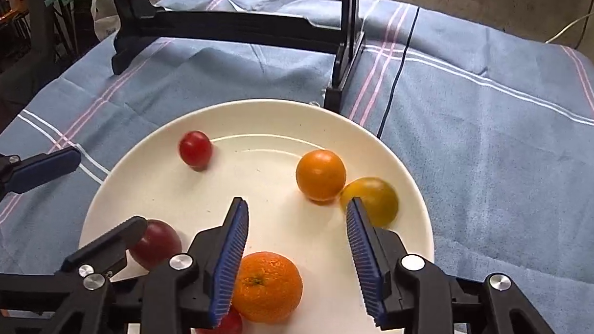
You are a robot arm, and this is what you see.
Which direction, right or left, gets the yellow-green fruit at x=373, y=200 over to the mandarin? left
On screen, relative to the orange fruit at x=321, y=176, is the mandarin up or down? down
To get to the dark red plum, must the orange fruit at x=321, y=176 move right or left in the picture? left
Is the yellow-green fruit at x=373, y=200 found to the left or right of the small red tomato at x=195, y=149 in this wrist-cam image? right
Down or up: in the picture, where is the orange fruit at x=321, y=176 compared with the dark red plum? up
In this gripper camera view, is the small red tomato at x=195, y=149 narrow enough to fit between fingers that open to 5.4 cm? yes
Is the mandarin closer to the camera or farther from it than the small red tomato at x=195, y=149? closer
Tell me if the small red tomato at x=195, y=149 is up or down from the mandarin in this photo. up
